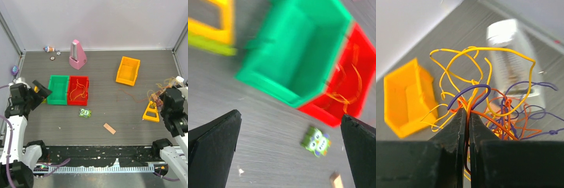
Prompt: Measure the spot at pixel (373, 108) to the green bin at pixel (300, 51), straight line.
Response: About 33.1 cm.

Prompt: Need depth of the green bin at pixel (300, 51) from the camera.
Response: About 32.7 cm.

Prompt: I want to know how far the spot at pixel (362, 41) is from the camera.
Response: About 31.3 cm.

